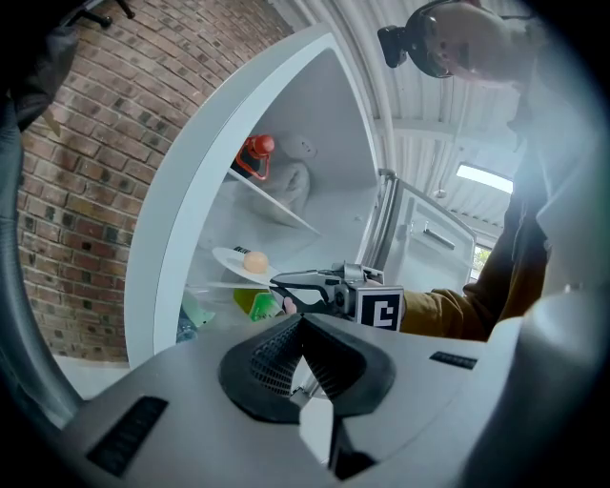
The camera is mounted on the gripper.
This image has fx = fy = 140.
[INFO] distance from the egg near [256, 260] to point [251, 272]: 23 mm
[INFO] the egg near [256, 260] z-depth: 256 mm
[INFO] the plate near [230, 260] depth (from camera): 245 mm
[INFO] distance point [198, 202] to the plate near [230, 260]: 189 mm
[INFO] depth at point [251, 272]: 251 mm
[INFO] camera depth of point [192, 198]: 72 mm
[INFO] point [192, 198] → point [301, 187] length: 451 mm
